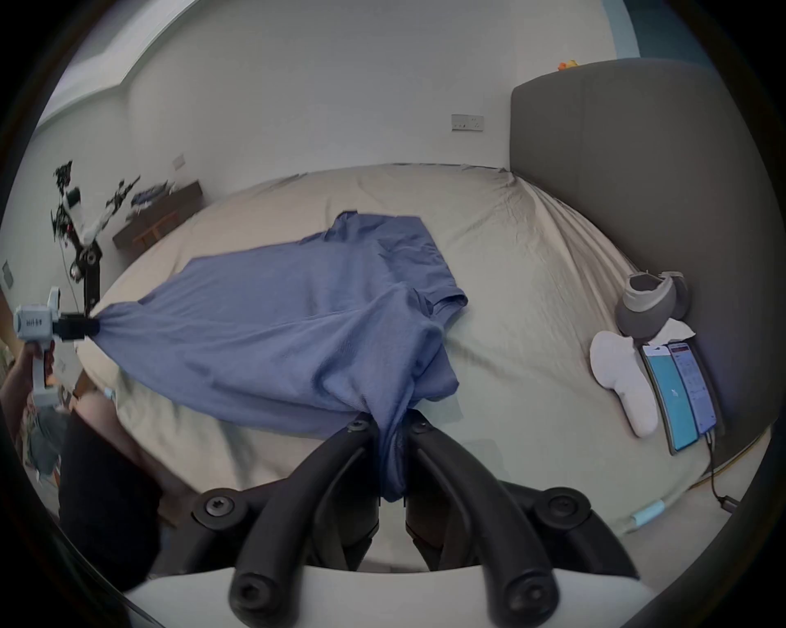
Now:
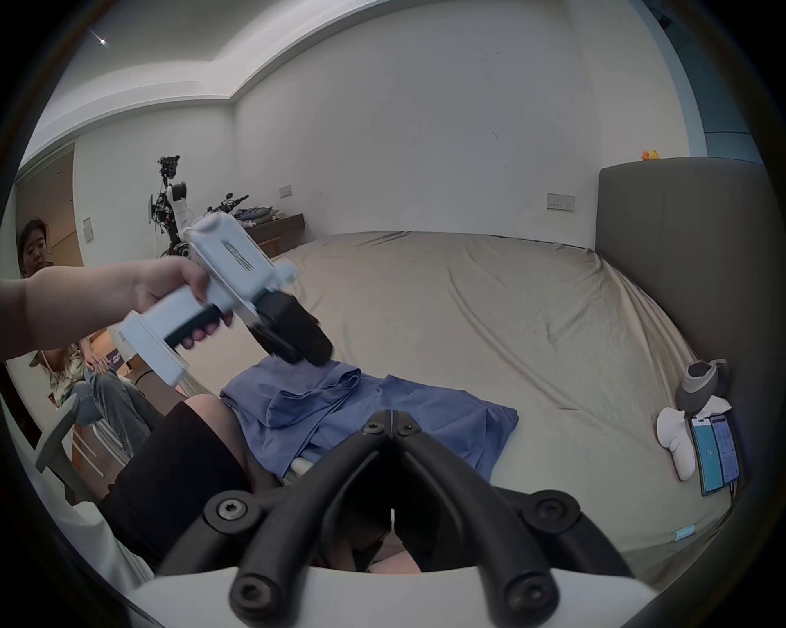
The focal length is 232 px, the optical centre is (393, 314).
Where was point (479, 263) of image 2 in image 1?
[365, 189]
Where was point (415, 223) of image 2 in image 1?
[310, 163]
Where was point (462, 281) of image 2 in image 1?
[339, 209]
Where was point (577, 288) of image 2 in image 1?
[478, 200]
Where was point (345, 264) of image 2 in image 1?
[228, 221]
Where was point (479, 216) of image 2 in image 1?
[378, 146]
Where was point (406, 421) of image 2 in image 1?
on the gripper
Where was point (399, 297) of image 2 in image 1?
[264, 240]
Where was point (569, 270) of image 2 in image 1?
[472, 186]
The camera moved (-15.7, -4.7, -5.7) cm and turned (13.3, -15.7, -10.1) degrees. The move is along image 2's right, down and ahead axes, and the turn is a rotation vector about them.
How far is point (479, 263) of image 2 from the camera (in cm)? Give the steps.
Same point in image 1: (365, 189)
Lens distortion: too large to triangulate
Depth by eye ≈ 85.1 cm
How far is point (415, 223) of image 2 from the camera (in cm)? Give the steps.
Same point in image 1: (310, 163)
Lens distortion: too large to triangulate
Depth by eye ≈ 150.7 cm
